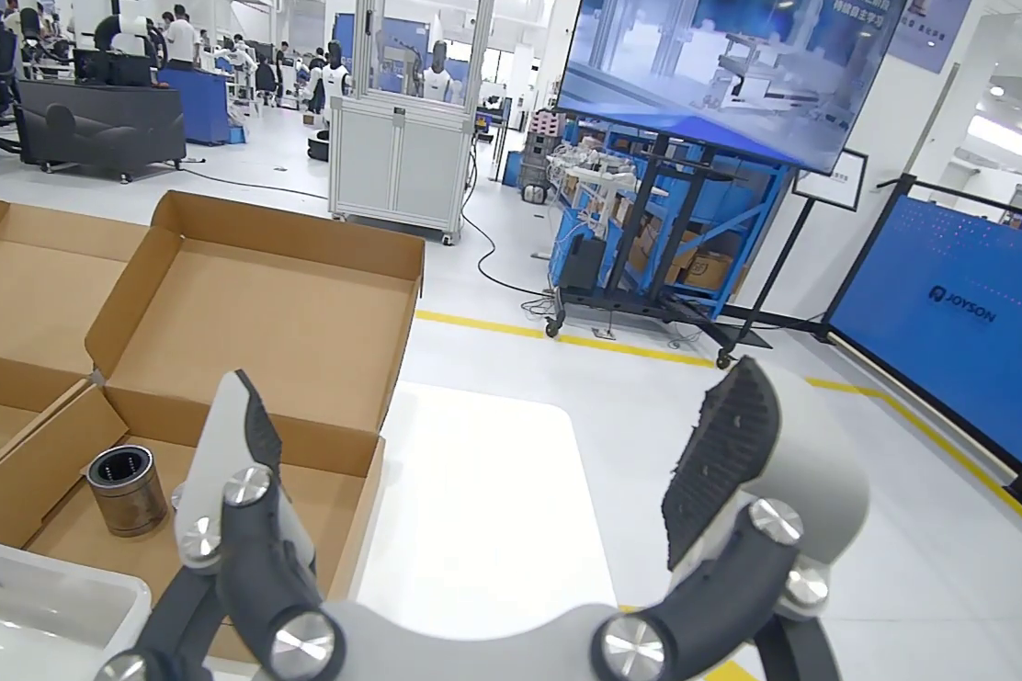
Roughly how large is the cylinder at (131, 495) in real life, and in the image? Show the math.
Actual size ~ 8.6 cm
Opposite edges: (111, 448), (147, 531)
Size in the image = sqrt((147 - 111)**2 + (531 - 448)**2) = 90 px
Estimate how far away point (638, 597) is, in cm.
107.3
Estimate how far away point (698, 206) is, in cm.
192.6
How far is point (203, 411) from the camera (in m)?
0.477
